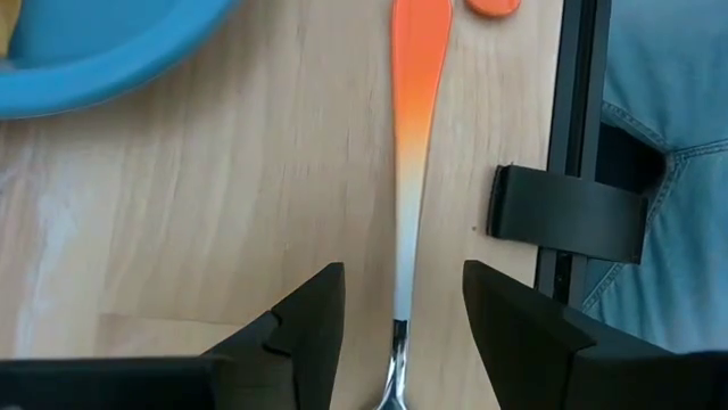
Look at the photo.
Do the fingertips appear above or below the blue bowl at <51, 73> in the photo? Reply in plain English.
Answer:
The fingertips appear below the blue bowl at <51, 73> in the photo.
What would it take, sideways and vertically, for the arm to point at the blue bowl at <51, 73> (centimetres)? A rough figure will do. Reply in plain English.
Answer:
8 cm left and 6 cm up in the gripper's frame.
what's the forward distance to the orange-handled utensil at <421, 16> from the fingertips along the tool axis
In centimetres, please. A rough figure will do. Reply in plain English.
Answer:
4 cm or so.
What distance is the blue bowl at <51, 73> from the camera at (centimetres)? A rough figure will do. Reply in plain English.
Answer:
8 cm, roughly.
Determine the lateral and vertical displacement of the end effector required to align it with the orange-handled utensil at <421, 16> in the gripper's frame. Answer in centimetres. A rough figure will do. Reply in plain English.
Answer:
The alignment correction needed for the orange-handled utensil at <421, 16> in the tool frame is 1 cm right and 7 cm up.
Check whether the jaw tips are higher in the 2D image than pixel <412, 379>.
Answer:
Yes.
